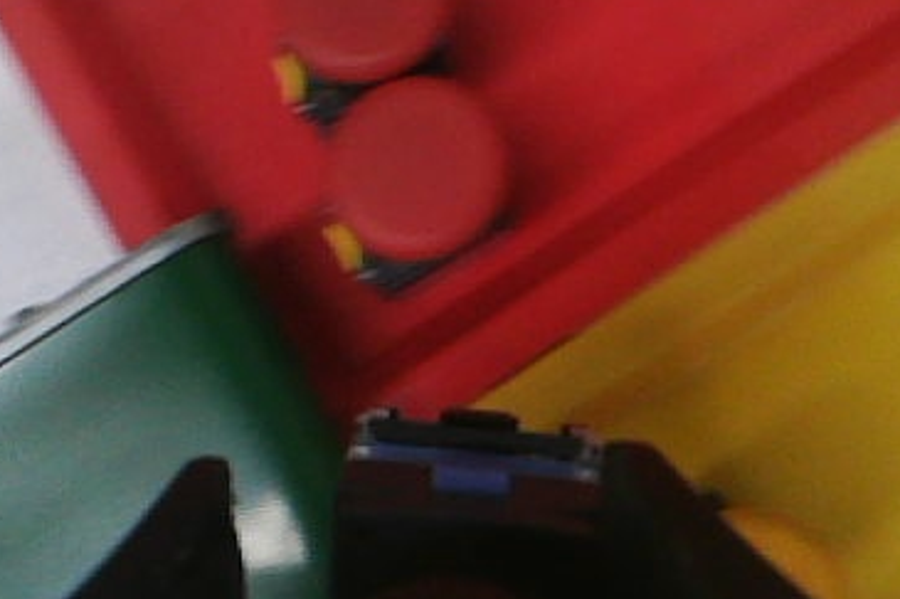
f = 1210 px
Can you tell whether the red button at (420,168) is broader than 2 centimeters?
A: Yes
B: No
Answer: A
